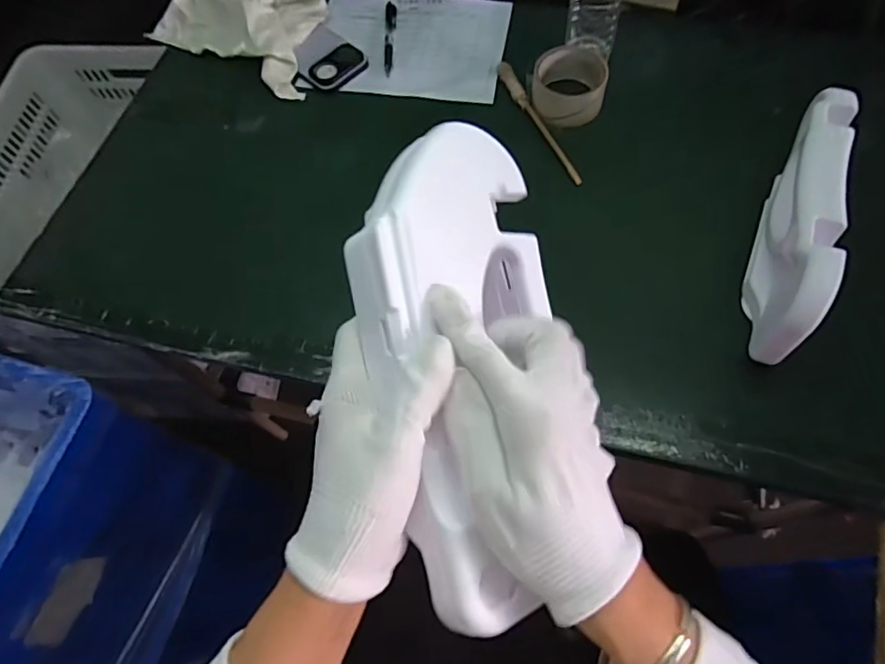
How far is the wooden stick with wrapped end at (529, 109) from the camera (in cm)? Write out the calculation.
Endpoints: (500, 63), (578, 186)
Real size: about 18.0 cm
Apparent size = sqrt((578 - 500)^2 + (186 - 63)^2) = 146 px
Focal length: about 550 px
Distance = focal length * real size / apparent size = 550 * 18.0 / 146 = 67.8 cm
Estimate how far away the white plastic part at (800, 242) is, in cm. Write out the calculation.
Endpoints: (845, 89), (768, 364)
Real size: about 27.3 cm
Apparent size = sqrt((845 - 768)^2 + (364 - 89)^2) = 286 px
Distance = focal length * real size / apparent size = 550 * 27.3 / 286 = 52.5 cm
